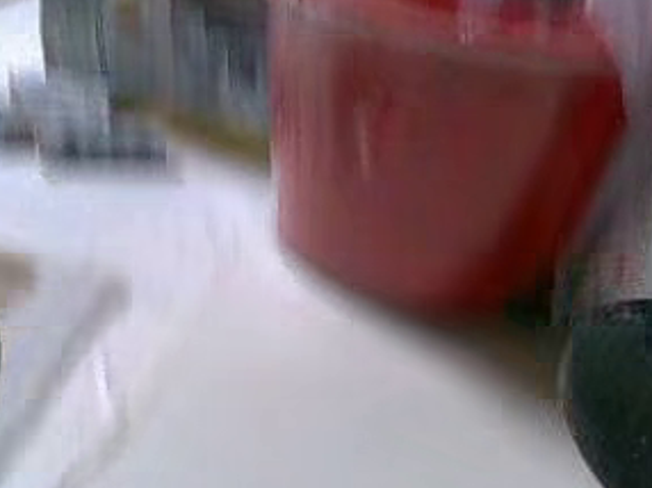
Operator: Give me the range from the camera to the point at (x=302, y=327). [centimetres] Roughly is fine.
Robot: approximately 25 cm
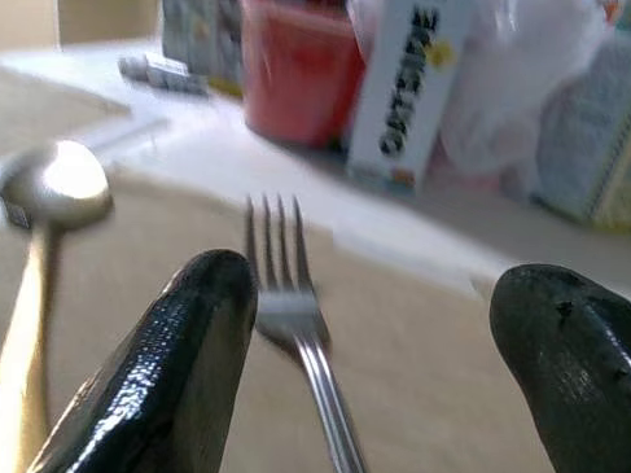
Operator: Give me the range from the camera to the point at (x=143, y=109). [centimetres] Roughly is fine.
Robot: approximately 37 cm
